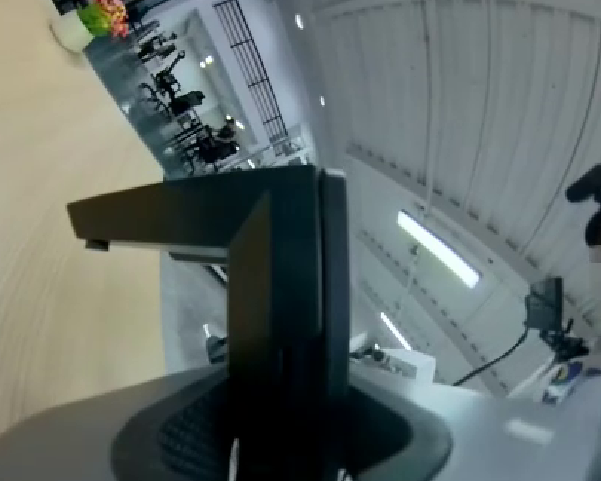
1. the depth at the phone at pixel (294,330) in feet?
0.2 feet
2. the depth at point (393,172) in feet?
8.7 feet
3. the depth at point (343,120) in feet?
9.8 feet
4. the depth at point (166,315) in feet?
4.9 feet
